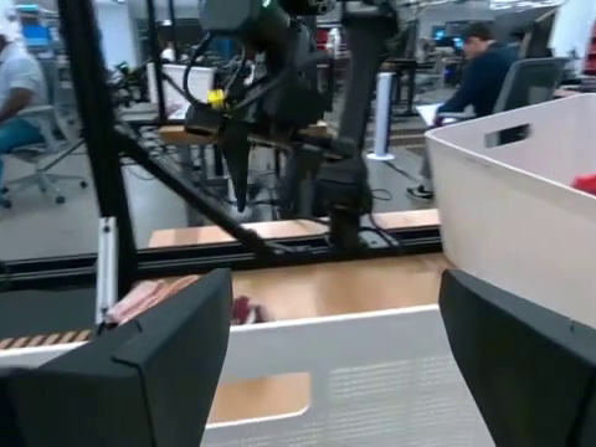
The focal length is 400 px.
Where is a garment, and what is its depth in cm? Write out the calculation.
Position in the image: (486, 72)
Edges: (463, 73), (498, 95)
Size in the image = √((498 - 463)² + (95 - 73)²) = 41 px
Real size ≈ 27.7 cm
Depth = focal length × real size / size in the image = 400 × 27.7 / 41 = 270.2 cm
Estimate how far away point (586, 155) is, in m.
0.659
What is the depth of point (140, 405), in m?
0.061
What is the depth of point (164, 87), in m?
1.889
